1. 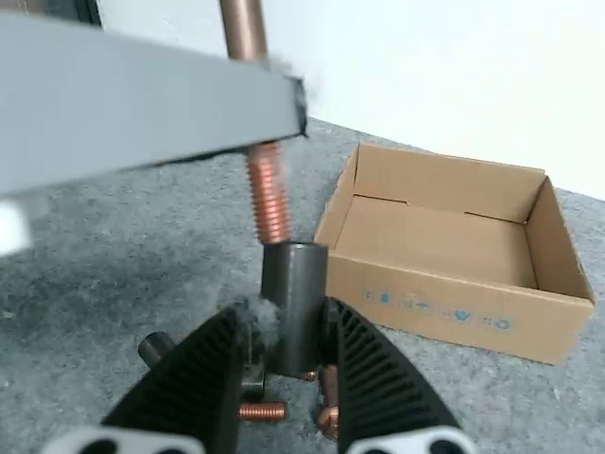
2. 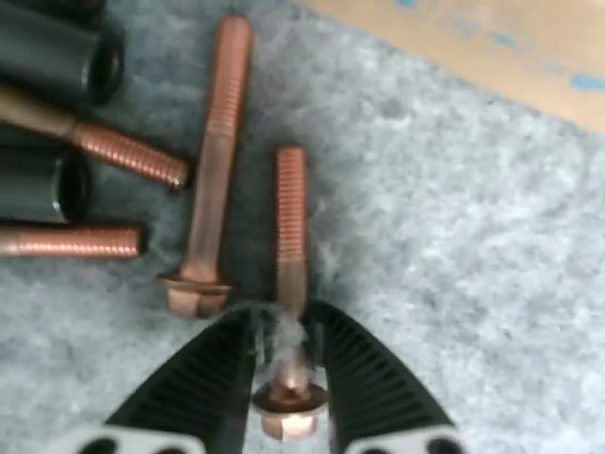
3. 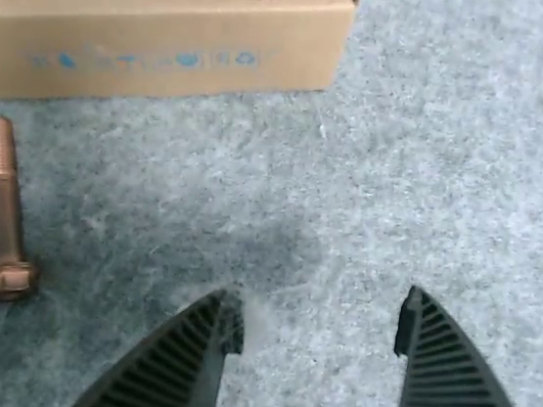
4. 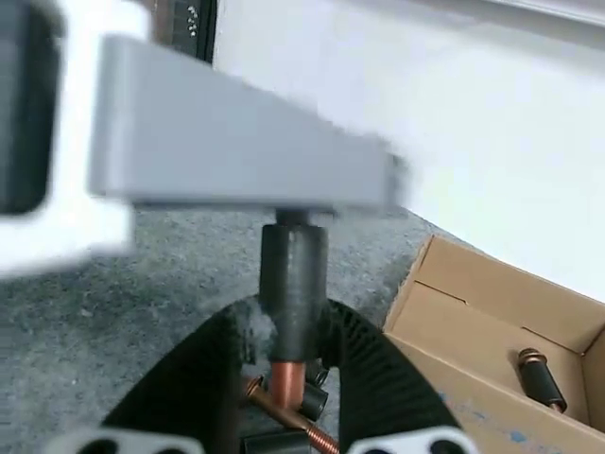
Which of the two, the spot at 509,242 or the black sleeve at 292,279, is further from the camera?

spot at 509,242

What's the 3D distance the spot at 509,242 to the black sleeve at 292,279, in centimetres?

41.0

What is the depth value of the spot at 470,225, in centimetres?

48.5

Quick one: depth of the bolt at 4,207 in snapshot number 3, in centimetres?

16.8

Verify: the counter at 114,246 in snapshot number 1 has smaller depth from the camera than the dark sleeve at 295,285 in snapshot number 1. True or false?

False

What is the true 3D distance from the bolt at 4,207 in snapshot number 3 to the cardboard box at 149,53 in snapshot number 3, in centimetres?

8.0

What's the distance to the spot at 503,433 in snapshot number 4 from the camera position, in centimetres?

24.3

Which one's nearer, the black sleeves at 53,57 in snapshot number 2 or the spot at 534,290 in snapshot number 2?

black sleeves at 53,57 in snapshot number 2

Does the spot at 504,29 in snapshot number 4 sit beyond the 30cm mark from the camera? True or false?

True

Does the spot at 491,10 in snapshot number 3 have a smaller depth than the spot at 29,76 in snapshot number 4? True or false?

False

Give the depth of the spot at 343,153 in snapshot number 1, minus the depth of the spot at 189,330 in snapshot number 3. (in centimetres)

34.9

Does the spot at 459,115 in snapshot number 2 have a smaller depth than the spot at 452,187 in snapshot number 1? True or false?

True

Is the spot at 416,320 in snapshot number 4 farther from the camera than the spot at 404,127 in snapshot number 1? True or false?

False

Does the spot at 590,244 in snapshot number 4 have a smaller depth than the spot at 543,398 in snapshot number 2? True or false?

False

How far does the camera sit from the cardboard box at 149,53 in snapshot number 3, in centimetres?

16.7

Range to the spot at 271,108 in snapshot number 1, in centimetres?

10.1

